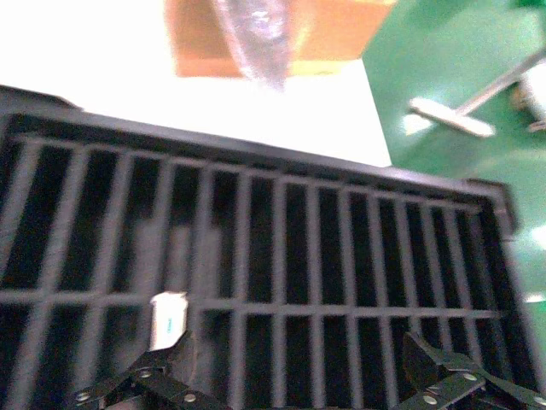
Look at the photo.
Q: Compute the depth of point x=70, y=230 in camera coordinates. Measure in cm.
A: Estimated at 30.8 centimeters.
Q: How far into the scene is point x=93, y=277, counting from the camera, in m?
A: 0.388 meters from the camera.
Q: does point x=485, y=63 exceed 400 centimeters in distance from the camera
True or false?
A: false
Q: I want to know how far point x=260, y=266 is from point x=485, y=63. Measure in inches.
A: I get 94.2 inches.
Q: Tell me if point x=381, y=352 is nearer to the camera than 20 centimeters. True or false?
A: false
